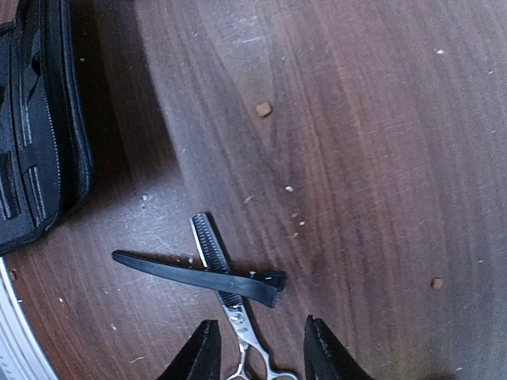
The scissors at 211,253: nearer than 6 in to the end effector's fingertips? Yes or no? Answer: yes
